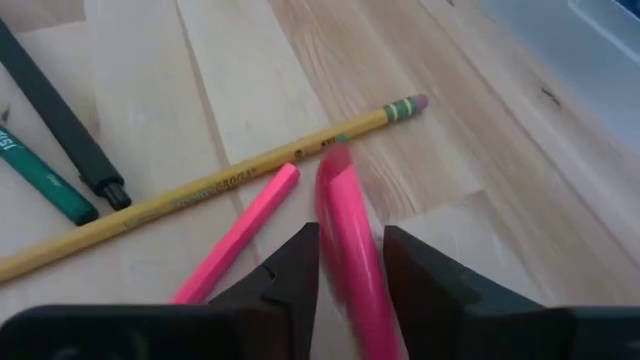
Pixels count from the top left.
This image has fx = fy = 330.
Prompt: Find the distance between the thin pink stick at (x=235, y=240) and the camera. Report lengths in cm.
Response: It's 10.7 cm away.

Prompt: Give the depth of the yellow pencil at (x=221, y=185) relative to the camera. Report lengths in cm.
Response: Approximately 11.7 cm.

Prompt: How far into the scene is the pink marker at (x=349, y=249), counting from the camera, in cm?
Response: That's 10.4 cm.

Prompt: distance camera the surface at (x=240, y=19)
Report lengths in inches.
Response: Estimated at 6.4 in.

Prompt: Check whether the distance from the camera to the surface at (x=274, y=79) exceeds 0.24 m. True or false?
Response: False.

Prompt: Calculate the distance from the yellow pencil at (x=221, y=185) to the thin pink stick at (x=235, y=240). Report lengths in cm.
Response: Approximately 2.2 cm.

